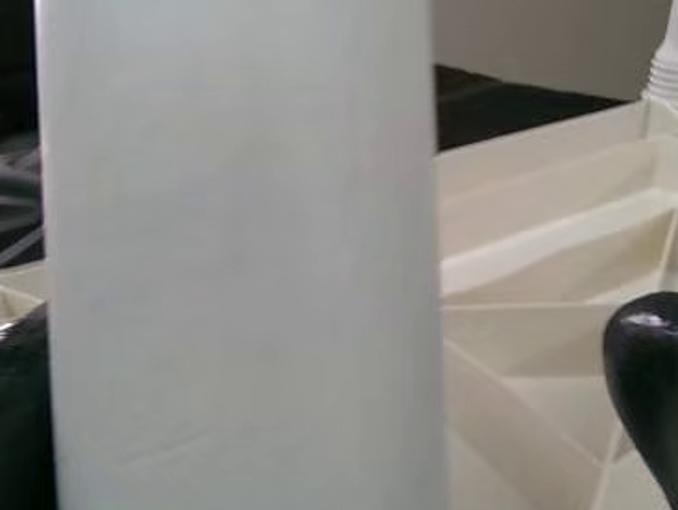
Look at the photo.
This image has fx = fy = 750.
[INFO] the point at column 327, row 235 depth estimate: 6 centimetres
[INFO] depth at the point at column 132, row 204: 6 centimetres
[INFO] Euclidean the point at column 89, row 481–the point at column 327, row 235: 3 centimetres
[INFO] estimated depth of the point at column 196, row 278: 6 centimetres
